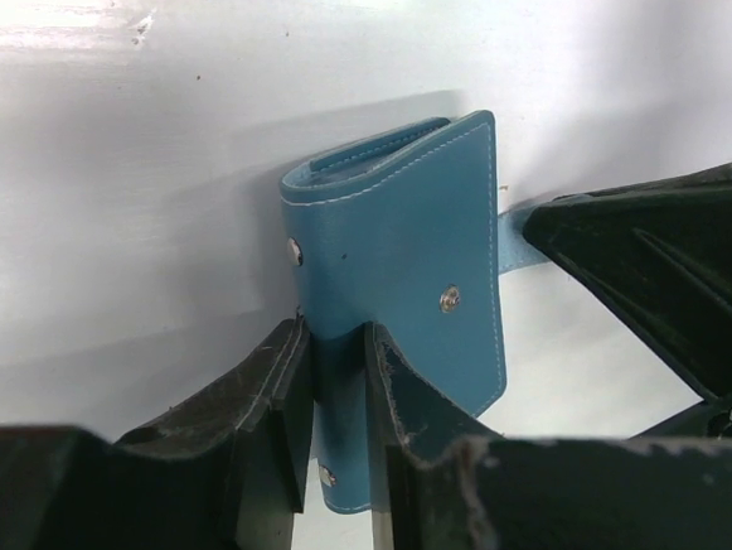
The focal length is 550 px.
Estimate the camera's range to the card holder @ column 400, row 241. (in metres) -> I'd say 0.140 metres.
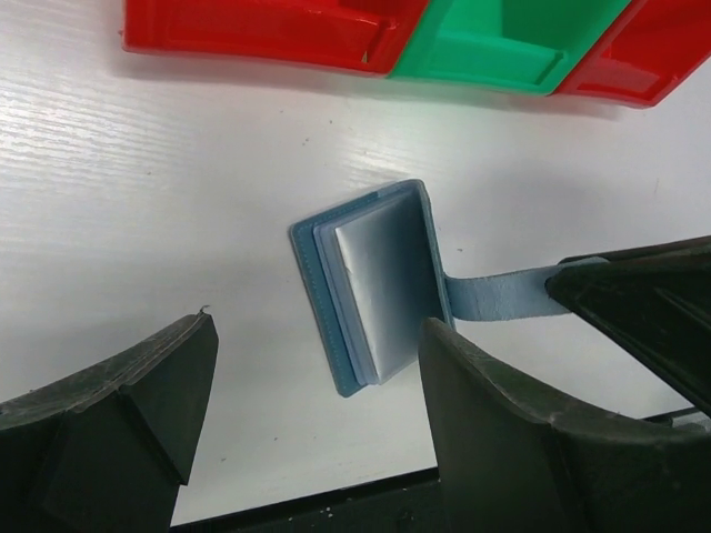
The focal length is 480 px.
Estimate the camera's range to the point at column 98, row 106. (in metres) -> I'd say 0.192 metres.
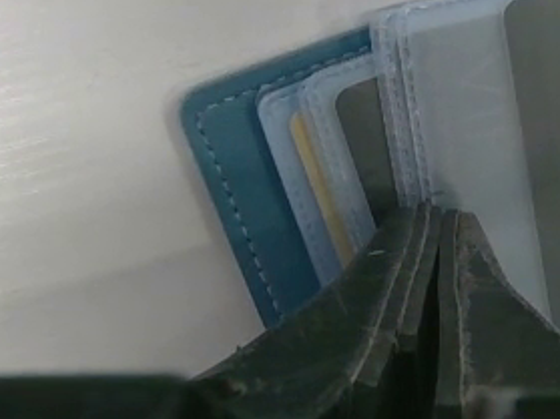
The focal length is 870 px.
Estimate the camera's range to the yellow card @ column 310, row 167. (in metres) -> I'd say 0.149 metres.
